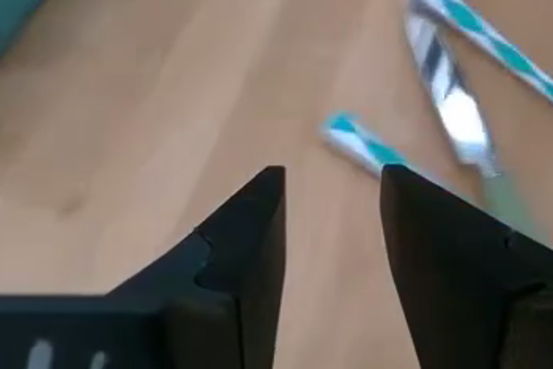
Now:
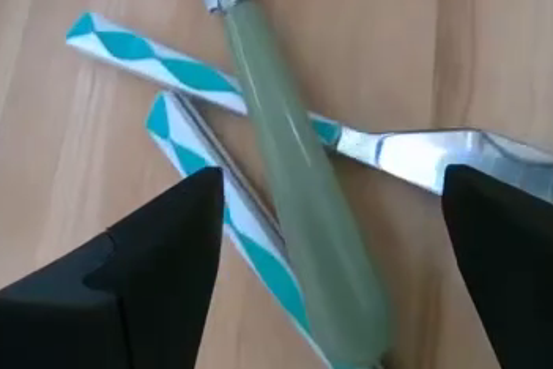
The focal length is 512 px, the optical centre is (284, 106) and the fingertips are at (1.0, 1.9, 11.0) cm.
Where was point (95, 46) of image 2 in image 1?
[357, 145]
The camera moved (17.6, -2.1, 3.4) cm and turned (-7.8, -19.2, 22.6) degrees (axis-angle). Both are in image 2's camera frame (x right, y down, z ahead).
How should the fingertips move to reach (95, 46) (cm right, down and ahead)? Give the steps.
Match in image 1: (357, 145)
Lens distortion: small
Corrected for the turn = (357, 145) rotated by (7.8, 19.2, -22.6) degrees = (541, 6)
Disparity in x = 541 - 95 = 446 px
Pixels from centre = 541 - 284 = 257 px
Depth = (focal length * move right - pixels from centre * move ahead) / disparity = (512 * 17.6 - 257 * 3.4) / 446 = (9011.2 - 873.8) / 446 = 8137.4 / 446 = 18.2 cm
Right of the camera = (x - centre x) * depth / focal length = (95 - 284) * 18.2 / 512 = -6.7 cm
Down from the camera = (y - centre y) * depth / focal length = (46 - 106) * 18.2 / 512 = -2.1 cm
From the fingertips = (right, down, depth) - fingertips = (-6.7, -2.1, 18.2) - (1.0, 1.9, 11.0) = (-7.7, -4.0, 7.2) cm
Would closing now pinch that exact spot? no
